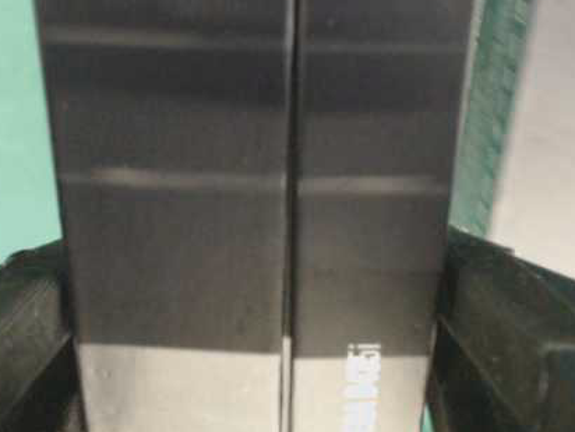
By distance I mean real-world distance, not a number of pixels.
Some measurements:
- dist the point at column 258, row 407 to the point at column 69, row 111: 51 mm.
- the point at column 120, row 376 observed depth: 128 mm.
- 3D dist the point at column 25, row 206 to the point at column 120, row 376: 242 mm.
- depth at the point at column 353, row 200: 114 mm.
- est. distance the point at column 353, row 200 to the point at column 144, row 330: 34 mm.
- the point at column 69, row 111 or the point at column 258, row 407 farther away: The point at column 258, row 407.
- the point at column 144, row 330 compared to the point at column 25, row 206, nearer: The point at column 144, row 330.
